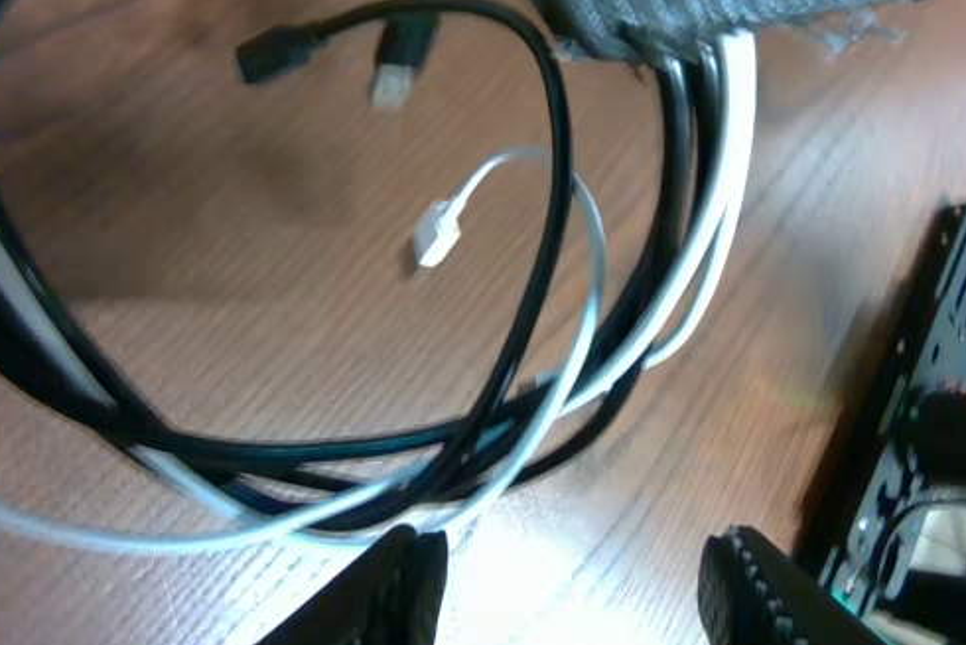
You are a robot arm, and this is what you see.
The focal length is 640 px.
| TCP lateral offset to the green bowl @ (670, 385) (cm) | Not in the image. |
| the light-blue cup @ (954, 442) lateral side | Not in frame. |
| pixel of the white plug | (436, 233) |
